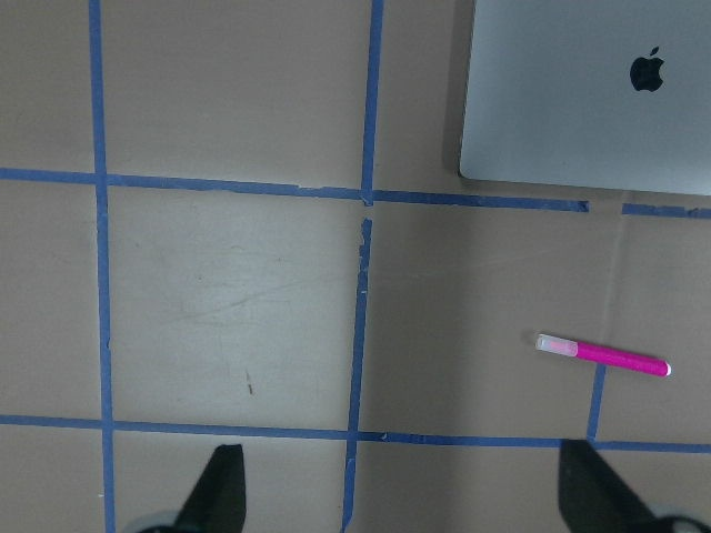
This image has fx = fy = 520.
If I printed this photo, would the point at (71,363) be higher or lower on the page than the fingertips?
higher
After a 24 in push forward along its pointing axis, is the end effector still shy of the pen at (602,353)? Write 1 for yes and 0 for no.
0
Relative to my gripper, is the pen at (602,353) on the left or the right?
right
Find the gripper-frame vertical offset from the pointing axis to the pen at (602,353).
down 2.3 in
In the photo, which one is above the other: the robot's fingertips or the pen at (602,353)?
the pen at (602,353)
